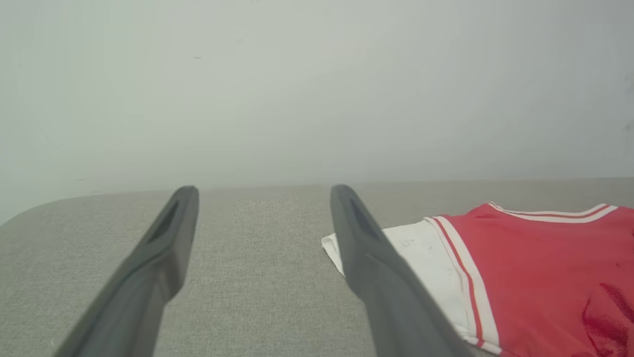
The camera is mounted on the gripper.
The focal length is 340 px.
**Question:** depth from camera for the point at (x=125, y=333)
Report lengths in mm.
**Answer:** 59 millimetres

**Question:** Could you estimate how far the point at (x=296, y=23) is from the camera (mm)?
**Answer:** 550 millimetres

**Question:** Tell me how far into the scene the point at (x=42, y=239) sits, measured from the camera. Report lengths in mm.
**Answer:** 346 millimetres

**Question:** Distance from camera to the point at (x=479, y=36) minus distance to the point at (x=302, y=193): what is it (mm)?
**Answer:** 144 millimetres

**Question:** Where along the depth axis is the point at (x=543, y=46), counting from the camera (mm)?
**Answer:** 618 millimetres

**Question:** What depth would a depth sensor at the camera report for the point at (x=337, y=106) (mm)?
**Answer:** 622 millimetres

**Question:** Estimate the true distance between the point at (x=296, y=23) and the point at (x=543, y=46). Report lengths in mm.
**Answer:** 436 millimetres

